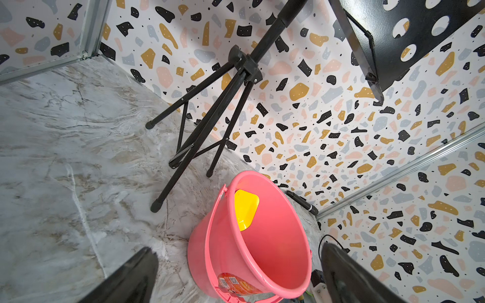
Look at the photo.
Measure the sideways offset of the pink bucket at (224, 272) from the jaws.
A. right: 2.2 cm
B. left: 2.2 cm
B
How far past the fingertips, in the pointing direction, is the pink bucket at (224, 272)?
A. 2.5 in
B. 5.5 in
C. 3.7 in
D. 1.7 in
C
